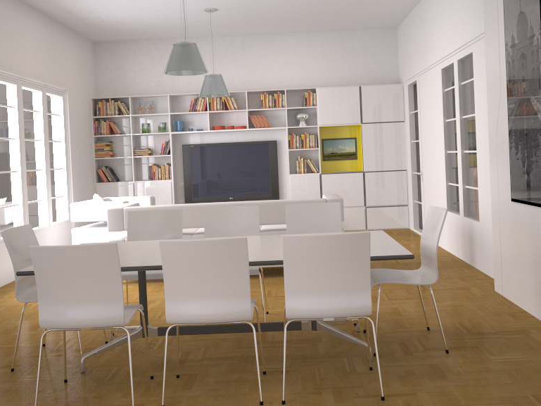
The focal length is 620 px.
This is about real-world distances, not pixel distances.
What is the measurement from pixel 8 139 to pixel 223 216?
363 cm

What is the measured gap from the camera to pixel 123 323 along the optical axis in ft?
11.5

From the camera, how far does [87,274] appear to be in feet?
11.2

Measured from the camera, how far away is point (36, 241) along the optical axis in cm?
468

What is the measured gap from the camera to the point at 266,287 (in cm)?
649

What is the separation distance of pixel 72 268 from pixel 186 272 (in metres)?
0.62

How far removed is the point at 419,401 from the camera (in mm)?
3412

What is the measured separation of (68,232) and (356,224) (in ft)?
15.3

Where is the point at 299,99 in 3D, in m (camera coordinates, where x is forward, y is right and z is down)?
(10.85, 0.51, -1.82)

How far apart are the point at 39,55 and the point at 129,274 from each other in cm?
481

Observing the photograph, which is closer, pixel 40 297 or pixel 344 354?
pixel 40 297

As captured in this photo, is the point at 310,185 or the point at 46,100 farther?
the point at 310,185

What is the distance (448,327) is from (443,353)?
2.04 ft

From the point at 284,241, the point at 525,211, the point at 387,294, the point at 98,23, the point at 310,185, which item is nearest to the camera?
the point at 284,241

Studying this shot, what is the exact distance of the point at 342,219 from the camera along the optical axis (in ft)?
22.6

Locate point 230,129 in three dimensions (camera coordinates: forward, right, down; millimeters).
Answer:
(10646, -688, -1256)

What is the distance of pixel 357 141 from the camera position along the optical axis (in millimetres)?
10889

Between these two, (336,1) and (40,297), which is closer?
(40,297)

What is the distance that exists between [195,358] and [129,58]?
7.82m

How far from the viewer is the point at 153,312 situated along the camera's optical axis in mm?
5678

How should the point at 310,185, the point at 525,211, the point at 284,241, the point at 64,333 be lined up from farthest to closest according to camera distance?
1. the point at 310,185
2. the point at 525,211
3. the point at 64,333
4. the point at 284,241

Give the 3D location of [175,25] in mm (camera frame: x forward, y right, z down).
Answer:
(9847, -1521, -2836)

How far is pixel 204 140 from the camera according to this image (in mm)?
10953
